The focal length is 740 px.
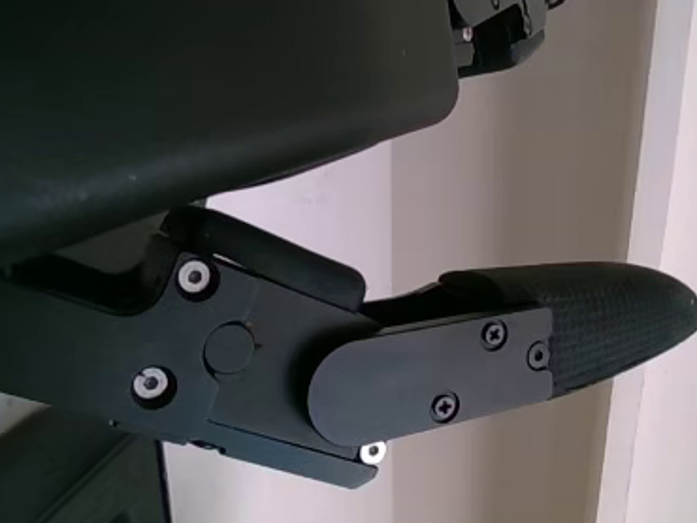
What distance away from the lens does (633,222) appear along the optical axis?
1.884ft

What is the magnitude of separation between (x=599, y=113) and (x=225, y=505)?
42.7cm

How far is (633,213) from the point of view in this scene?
0.572 m

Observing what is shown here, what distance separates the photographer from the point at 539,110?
593 millimetres

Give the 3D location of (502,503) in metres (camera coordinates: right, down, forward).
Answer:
(0.130, 0.205, 0.614)

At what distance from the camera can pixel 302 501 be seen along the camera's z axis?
41.0 cm

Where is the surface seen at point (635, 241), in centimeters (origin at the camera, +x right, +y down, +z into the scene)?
(23.0, -1.6, 57.9)

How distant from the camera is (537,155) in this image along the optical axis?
0.605m

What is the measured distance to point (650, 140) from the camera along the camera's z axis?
1.810 ft

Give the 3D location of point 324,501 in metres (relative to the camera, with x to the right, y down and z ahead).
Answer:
(-0.014, 0.145, 0.443)

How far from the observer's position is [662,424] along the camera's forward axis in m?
0.667

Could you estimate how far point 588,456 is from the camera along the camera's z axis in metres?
0.557

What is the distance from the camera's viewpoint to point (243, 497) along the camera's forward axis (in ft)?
1.135
